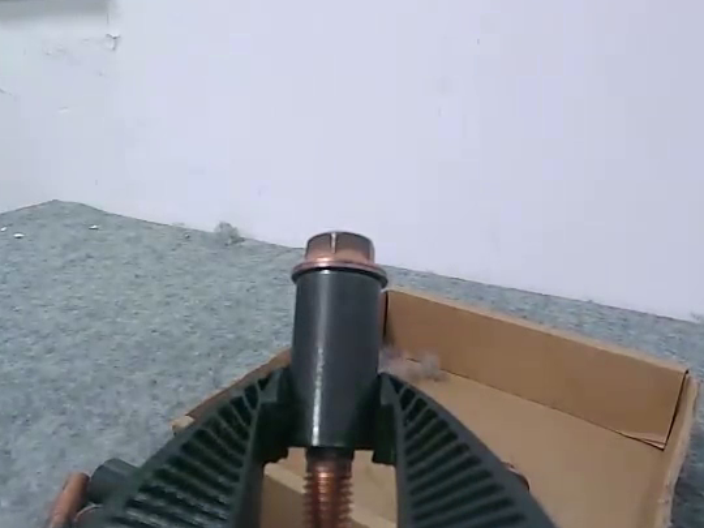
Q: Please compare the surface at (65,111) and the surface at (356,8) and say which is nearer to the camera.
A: surface at (356,8)
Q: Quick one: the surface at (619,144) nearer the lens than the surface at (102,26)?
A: yes
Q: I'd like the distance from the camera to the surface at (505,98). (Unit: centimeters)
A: 43.9
